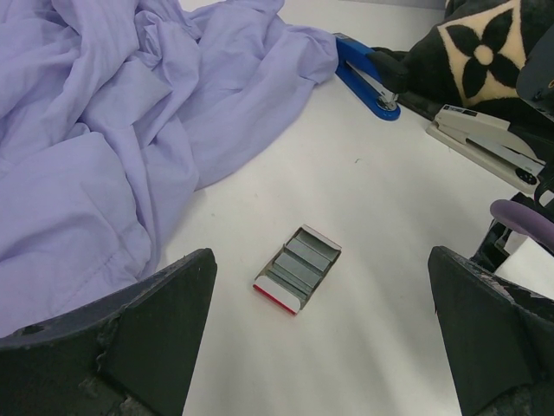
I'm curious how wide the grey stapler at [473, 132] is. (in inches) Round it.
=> I'd put it at 2in.
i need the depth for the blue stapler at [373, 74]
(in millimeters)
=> Its depth is about 460mm.
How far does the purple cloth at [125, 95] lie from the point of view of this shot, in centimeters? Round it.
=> Depth: 27cm.
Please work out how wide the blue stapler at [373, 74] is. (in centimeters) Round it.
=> I'd estimate 6cm.
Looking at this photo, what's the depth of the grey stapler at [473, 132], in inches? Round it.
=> Approximately 18in.
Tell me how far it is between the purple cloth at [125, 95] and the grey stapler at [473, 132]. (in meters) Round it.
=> That's roughly 0.37m.
